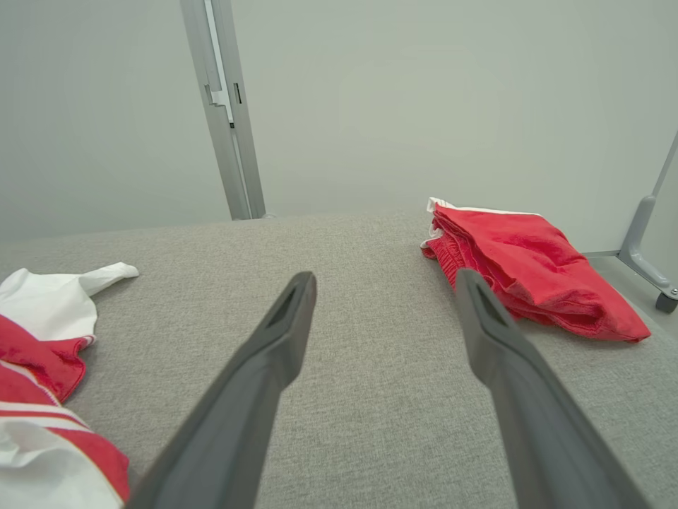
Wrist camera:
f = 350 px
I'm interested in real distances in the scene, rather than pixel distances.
Input: Please estimate how far the point at (14, 230) lies from the point at (422, 20).
Output: 35.9 inches or so.
Input: depth check: the point at (422, 20) vs the point at (14, 230), which is farther
Output: The farther one is the point at (14, 230).
Input: How far back from the lens is the point at (112, 135)?
Output: Depth: 26.5 inches.
Input: Is the distance from the camera to the point at (68, 401) smaller than the distance from the camera to the point at (379, 481)? Write 1 for yes and 0 for no.
Output: 0
